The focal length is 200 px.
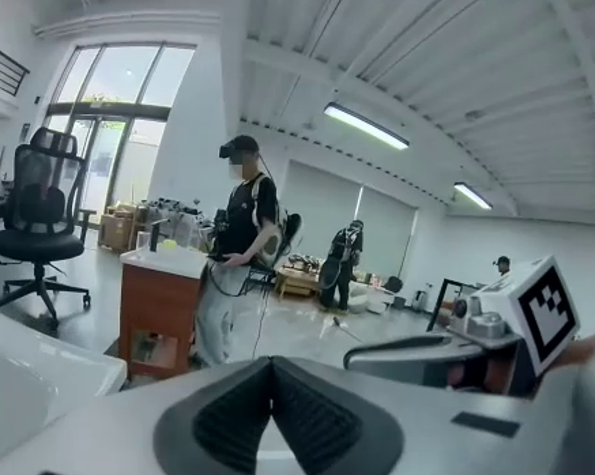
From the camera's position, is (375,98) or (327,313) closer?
(375,98)

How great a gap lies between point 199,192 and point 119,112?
243.8 cm

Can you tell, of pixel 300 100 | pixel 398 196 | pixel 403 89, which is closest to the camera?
pixel 403 89

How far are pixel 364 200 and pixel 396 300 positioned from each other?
7.680 ft

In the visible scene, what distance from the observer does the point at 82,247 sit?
74.2 cm

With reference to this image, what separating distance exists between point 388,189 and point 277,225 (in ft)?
12.678

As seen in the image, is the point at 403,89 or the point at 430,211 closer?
the point at 403,89

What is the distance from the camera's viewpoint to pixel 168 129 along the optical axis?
2.890 metres

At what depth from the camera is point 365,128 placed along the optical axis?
2282 mm

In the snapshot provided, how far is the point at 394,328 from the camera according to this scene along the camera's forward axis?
3.074m

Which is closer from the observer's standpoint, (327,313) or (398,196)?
(327,313)

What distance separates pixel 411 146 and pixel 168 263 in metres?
3.359

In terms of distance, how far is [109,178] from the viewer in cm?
280.5

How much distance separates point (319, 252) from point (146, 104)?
176.27 inches

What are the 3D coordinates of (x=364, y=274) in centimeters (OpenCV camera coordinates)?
(147.4, 78.9, 442.2)

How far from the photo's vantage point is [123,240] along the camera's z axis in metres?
2.357

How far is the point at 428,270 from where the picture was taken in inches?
181.82

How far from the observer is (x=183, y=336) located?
33.49 inches

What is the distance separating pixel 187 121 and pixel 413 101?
10.923 feet

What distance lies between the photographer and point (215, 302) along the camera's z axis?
105.8 centimetres

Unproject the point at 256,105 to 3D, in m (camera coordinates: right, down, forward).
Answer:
(-0.552, -1.984, 2.759)

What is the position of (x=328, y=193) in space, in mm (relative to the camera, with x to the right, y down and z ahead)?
(618, -854, 4021)

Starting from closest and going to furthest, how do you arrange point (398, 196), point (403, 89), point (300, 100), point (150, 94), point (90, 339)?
point (90, 339), point (403, 89), point (300, 100), point (150, 94), point (398, 196)
